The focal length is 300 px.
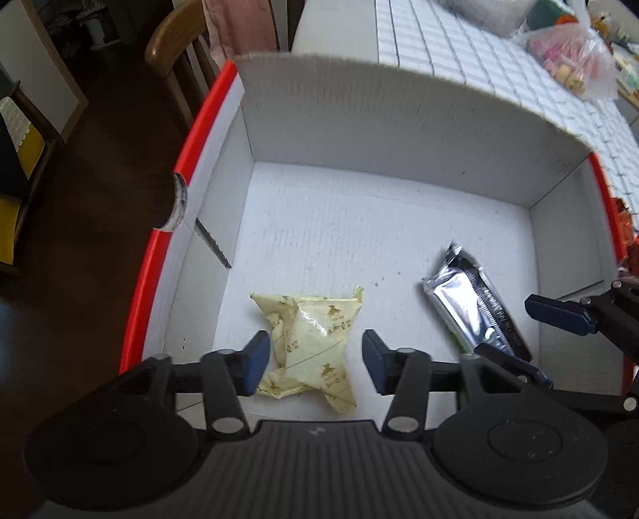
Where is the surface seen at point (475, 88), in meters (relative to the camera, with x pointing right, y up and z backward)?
(0.101, 0.113, -0.145)

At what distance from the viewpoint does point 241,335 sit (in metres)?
0.200

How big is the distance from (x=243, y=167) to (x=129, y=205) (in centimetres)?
107.2

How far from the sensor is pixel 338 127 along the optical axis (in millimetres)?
198

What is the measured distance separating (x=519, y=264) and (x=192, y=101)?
1.864ft

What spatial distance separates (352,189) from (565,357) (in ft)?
0.745

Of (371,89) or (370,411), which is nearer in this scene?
(371,89)

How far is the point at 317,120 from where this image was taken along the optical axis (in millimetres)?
194

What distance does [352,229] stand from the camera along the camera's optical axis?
0.748 feet

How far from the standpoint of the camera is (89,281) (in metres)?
0.907

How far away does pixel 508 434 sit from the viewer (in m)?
0.048

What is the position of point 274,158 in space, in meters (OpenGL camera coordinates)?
(-0.035, 0.091, -0.239)

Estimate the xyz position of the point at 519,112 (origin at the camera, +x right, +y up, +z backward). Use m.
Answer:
(0.138, 0.104, -0.147)

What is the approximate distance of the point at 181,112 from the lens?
0.433 m

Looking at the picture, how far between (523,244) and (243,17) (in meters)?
0.618

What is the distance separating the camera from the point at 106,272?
0.922 m

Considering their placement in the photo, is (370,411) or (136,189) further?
(136,189)

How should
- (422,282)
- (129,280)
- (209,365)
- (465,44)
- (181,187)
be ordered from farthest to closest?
(129,280)
(465,44)
(422,282)
(181,187)
(209,365)

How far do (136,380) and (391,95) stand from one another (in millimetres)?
200

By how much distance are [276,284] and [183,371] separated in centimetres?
12.6

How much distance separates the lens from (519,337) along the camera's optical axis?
182 mm

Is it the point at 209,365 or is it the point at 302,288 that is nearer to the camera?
the point at 209,365

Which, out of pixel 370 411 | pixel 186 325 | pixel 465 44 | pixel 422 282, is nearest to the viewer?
pixel 186 325
